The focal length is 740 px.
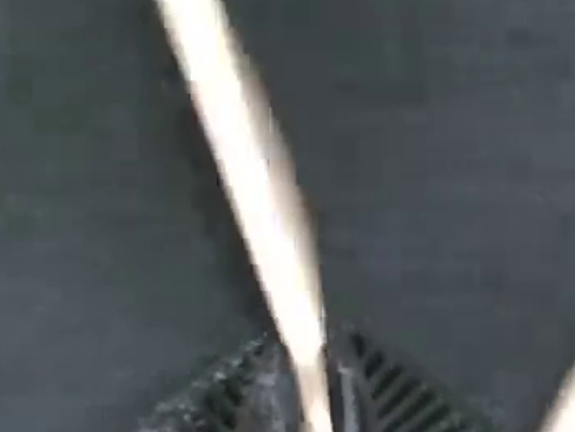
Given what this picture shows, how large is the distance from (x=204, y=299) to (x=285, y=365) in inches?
0.68

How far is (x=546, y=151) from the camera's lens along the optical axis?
0.384ft

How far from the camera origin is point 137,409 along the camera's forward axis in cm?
12.6

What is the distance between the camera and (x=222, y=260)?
0.397 ft

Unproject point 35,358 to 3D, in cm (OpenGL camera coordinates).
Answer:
(-4.0, -2.3, -12.4)

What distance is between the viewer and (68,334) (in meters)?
0.124

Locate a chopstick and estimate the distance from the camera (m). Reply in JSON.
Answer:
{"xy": [219, 101], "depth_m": 0.107}

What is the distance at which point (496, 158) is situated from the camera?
11.7cm

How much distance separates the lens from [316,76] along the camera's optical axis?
11.4 cm

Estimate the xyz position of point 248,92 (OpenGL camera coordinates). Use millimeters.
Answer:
(-6, 18, -112)

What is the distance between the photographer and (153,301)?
0.122 metres

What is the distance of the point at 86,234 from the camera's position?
120 millimetres

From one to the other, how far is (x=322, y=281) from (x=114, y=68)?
4.5 centimetres

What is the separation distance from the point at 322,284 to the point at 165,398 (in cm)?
3.3

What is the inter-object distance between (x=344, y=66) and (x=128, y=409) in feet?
0.218
